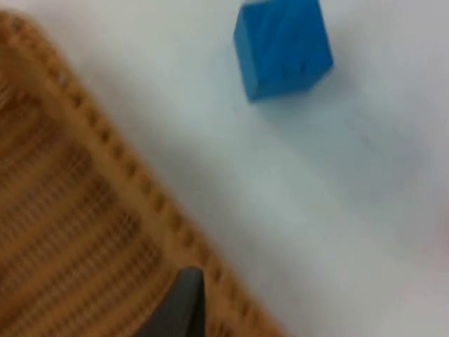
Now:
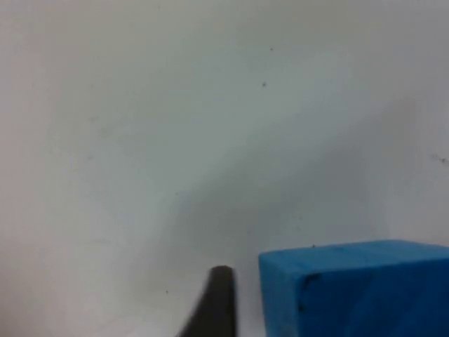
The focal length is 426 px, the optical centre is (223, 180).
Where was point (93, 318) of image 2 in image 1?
[156, 80]
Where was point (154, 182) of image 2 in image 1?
[174, 16]
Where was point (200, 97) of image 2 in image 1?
out of view
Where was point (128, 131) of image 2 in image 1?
out of view
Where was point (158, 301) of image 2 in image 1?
[185, 71]
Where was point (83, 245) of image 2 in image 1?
[146, 48]
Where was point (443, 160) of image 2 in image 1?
out of view
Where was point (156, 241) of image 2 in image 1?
[179, 44]
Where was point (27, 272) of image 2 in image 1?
[123, 61]
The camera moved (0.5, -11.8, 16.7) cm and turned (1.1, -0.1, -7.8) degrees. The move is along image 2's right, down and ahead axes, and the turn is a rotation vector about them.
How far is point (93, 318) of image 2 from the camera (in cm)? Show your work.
Match in image 1: (156, 80)
Lens distortion: small
Corrected for the turn = (156, 80) rotated by (-1.1, 0.1, 7.8) degrees = (171, 81)
Parallax in y = 81 - 318 = -237 px
Pixels from centre = 81 - 180 = -99 px
Depth = (focal length * move down - pixels from centre * move ahead) / parallax = (426 * (-11.8) - (-99) * 16.7) / (-237) = (-5026.8 - (-1653.3)) / (-237) = -3373.5 / (-237) = 14.2 cm
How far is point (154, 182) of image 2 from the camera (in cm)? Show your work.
Match in image 1: (174, 16)
Lens distortion: small
Corrected for the turn = (174, 16) rotated by (-1.1, 0.1, 7.8) degrees = (197, 20)
Parallax in y = 20 - 182 = -162 px
Pixels from centre = 20 - 180 = -160 px
Depth = (focal length * move down - pixels from centre * move ahead) / parallax = (426 * (-11.8) - (-160) * 16.7) / (-162) = (-5026.8 - (-2672)) / (-162) = -2354.8 / (-162) = 14.5 cm
